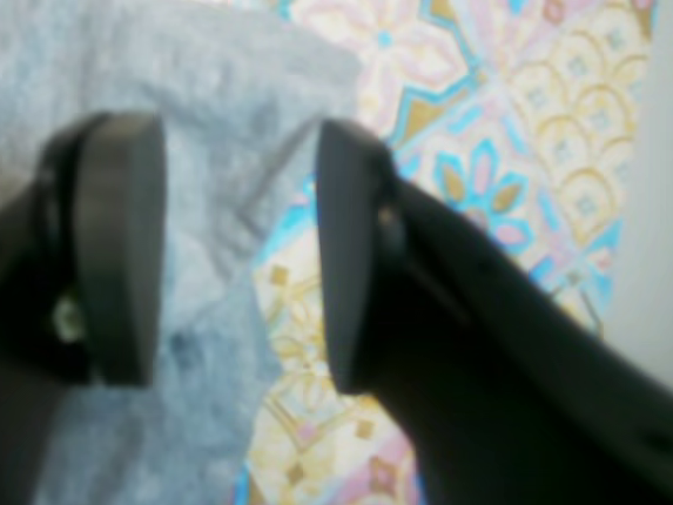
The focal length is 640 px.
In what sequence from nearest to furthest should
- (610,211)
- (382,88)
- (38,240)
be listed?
(38,240)
(382,88)
(610,211)

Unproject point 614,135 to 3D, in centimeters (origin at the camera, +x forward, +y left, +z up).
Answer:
(33.5, -13.2, 5.8)

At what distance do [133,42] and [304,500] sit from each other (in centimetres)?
18.5

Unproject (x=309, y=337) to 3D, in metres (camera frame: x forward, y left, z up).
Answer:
(0.260, 0.012, -0.033)

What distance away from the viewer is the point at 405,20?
271 millimetres

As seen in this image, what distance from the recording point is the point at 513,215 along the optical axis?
306mm

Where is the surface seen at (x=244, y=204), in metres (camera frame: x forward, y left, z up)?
(0.209, 0.031, 0.016)

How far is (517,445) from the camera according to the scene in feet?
0.234

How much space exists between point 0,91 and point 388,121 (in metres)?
0.151

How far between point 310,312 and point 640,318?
0.598 feet

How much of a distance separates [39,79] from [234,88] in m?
0.063

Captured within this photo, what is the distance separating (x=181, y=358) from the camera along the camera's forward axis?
0.223 metres

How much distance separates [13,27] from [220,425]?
0.153 metres

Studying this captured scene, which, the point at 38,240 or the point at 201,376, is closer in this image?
the point at 38,240

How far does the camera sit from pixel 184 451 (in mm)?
220

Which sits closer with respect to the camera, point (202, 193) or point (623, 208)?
point (202, 193)

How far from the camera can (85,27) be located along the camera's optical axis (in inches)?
7.35

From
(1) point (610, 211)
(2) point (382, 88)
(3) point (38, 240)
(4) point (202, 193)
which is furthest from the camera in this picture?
(1) point (610, 211)

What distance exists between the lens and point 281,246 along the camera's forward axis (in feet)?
0.823

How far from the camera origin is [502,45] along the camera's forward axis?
0.298 metres

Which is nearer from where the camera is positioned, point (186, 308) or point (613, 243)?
point (186, 308)

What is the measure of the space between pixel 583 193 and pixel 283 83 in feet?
0.619

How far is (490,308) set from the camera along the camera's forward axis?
3.04 inches
